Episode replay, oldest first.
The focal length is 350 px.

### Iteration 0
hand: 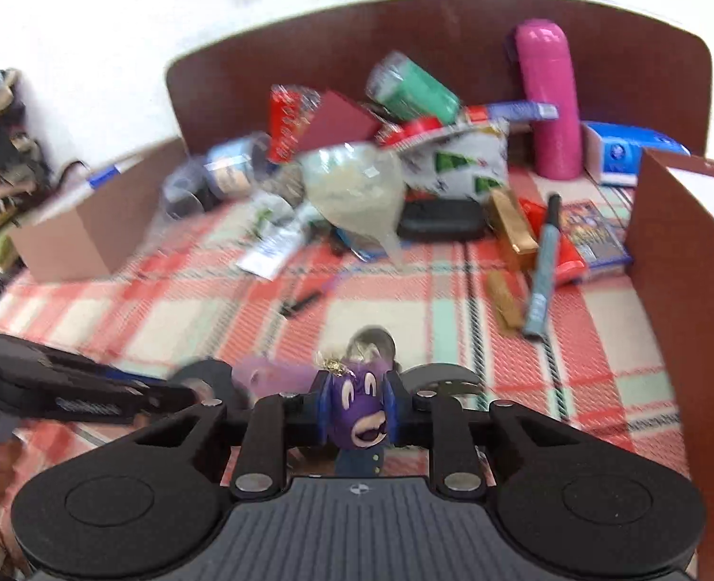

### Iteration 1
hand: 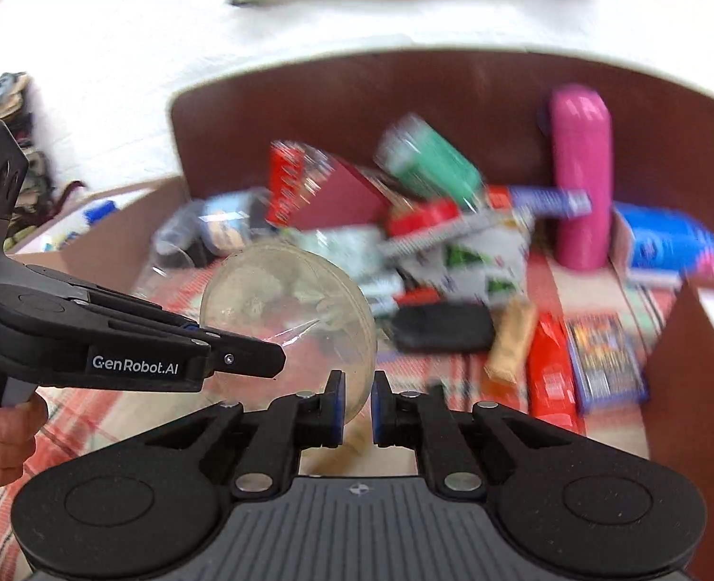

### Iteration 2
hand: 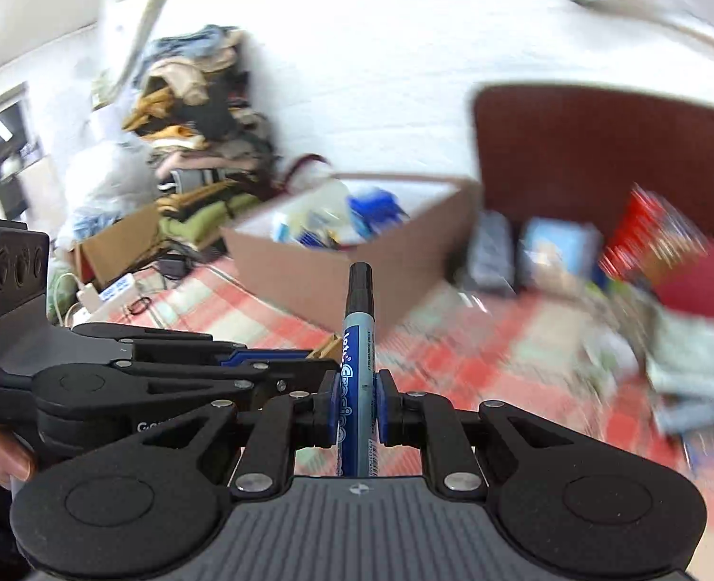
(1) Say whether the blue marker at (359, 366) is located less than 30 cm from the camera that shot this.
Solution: Yes.
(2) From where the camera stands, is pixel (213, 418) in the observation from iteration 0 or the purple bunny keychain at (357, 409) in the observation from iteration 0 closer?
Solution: Pixel (213, 418) in the observation from iteration 0.
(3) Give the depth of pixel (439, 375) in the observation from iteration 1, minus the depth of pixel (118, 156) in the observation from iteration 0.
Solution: -30.2 cm.
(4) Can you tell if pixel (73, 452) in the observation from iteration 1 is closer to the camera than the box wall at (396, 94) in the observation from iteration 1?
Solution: Yes.
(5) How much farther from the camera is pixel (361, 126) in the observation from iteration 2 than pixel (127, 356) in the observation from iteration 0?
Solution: 28.0 cm.
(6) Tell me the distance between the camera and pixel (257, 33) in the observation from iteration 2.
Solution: Around 58.0 cm.
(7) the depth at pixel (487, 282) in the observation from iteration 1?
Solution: Around 29.6 cm.
